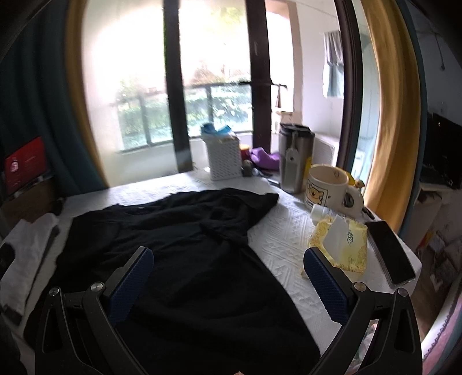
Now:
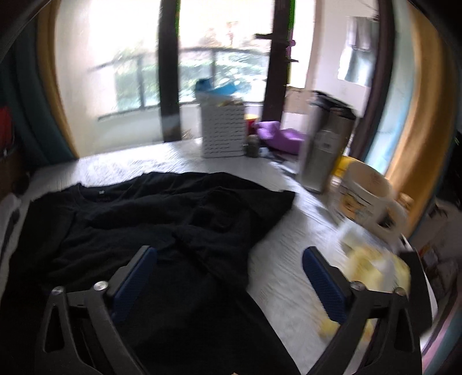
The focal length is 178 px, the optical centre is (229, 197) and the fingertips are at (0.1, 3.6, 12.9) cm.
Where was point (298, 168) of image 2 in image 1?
[280, 179]
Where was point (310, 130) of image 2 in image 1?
[281, 151]
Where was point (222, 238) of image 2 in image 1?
[231, 221]
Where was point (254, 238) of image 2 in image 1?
[251, 222]
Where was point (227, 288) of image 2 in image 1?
[235, 244]
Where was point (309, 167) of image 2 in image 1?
[284, 175]
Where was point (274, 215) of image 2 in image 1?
[262, 206]
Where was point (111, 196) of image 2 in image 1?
[149, 209]
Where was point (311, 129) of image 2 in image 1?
[282, 150]
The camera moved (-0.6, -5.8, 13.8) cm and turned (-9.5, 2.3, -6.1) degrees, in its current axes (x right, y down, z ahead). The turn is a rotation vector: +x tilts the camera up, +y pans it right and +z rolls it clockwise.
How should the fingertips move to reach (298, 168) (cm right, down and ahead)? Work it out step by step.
In image 1: (280, 179)
Lens distortion: too large to triangulate
Depth ≈ 31.0 cm
Right of the camera ≈ 12.7 cm
Down from the camera ≈ -5.3 cm
Offset = (right, down, depth) − fingertips = (12.7, -5.3, 31.0) − (0.1, 3.6, 12.9) = (12.6, -8.9, 18.1) cm
Between the fingers? no
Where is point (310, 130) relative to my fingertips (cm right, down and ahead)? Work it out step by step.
In image 1: (281, 151)
Lens distortion: too large to triangulate
Depth ≈ 24.6 cm
Right of the camera ≈ 12.6 cm
Down from the camera ≈ -10.5 cm
Offset = (right, down, depth) − fingertips = (12.6, -10.5, 24.6) − (0.1, 3.6, 12.9) = (12.5, -14.1, 11.7) cm
Between the fingers? no
